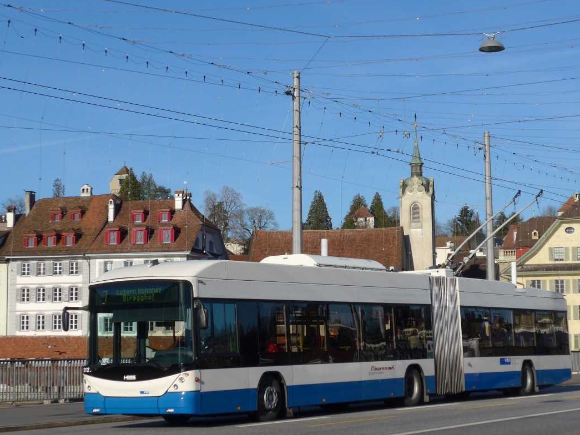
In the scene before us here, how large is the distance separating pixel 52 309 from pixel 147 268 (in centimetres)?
5981

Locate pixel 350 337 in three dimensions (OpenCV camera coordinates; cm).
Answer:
(128, 252, 1857)

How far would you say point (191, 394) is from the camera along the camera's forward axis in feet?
48.1

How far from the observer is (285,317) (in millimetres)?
16998

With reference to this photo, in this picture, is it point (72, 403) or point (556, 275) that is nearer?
point (72, 403)

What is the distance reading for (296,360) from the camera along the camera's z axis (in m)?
17.0

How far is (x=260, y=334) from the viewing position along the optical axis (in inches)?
643

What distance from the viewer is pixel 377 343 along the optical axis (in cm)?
1932

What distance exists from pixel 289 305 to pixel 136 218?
5955 centimetres

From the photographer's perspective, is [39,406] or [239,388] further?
[39,406]

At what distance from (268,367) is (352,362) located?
108 inches

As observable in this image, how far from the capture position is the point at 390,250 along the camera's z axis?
256 feet

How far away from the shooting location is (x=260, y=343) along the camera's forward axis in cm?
1627

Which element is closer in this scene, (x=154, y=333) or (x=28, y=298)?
(x=154, y=333)

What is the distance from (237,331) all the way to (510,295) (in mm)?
11204

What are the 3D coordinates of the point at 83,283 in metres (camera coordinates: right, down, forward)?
(-16.94, 5.44, 72.64)

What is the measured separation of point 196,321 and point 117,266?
192ft

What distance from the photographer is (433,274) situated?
22.1 m

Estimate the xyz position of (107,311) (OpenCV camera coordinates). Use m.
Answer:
(-3.23, 1.66, 15.65)

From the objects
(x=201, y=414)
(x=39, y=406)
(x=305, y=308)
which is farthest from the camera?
(x=39, y=406)

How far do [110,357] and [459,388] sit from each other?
991 cm

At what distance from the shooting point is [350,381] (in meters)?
18.3

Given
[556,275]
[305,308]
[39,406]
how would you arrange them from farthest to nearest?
[556,275]
[39,406]
[305,308]
